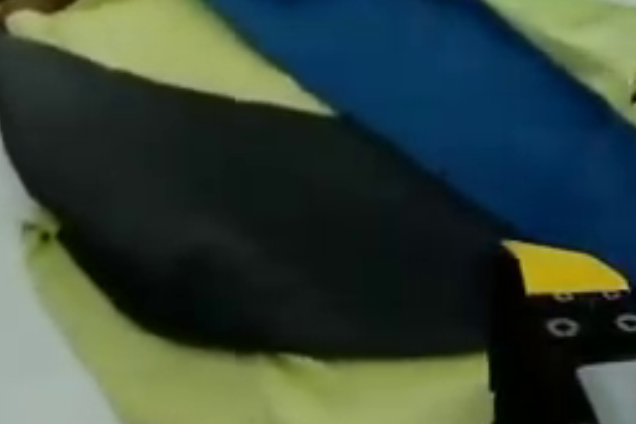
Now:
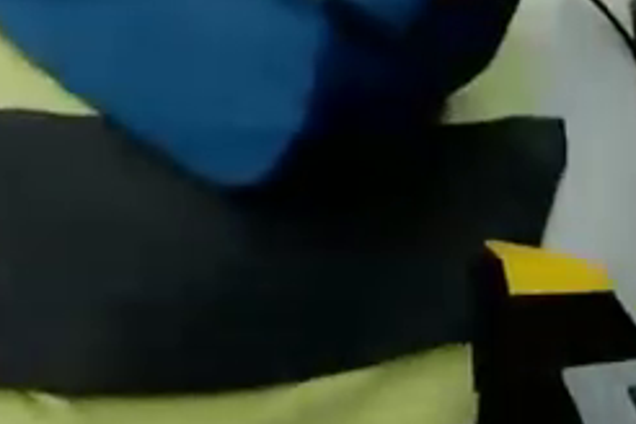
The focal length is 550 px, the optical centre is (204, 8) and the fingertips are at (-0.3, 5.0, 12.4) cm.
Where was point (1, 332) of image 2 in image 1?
[230, 297]
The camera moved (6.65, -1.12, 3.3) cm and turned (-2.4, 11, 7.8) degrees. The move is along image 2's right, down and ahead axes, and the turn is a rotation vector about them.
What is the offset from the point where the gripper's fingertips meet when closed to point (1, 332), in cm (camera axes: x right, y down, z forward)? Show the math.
Match in image 1: (230, 297)
Lens distortion: too large to triangulate
Estimated depth ≈ 15.4 cm
Right of the camera ≈ -6.9 cm
Down from the camera ≈ 11.0 cm
From the fingertips = (right, down, depth) - fingertips = (-6.9, 11.0, 15.4) - (-0.3, 5.0, 12.4) = (-6.6, 6.0, 3.0) cm
Is that point where the fingertips would close? no
